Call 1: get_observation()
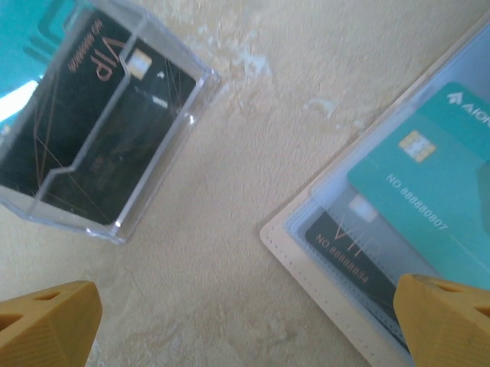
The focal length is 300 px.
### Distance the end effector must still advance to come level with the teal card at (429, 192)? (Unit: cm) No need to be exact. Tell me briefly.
Looks like 3 cm.

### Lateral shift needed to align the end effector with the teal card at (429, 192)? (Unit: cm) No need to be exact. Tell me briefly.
Approximately 7 cm to the right.

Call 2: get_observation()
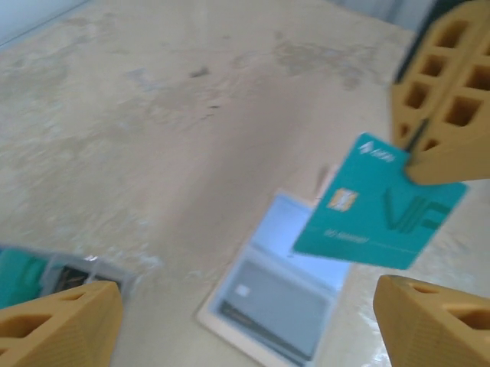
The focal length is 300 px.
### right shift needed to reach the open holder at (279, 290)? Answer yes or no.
Yes

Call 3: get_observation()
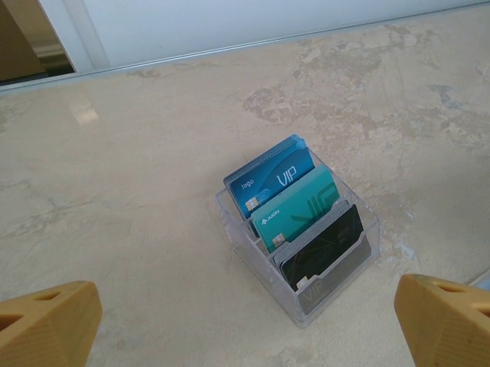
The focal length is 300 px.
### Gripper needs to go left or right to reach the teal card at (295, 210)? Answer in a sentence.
It's right for the teal card at (295, 210).

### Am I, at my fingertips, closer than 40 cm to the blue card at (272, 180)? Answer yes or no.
Yes

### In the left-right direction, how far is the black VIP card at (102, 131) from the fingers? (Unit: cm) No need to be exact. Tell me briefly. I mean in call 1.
Should be 7 cm to the left.

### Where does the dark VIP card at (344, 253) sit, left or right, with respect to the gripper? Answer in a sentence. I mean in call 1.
Pretty sure it's right.

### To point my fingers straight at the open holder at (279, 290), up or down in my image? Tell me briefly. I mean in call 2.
Direction: down.

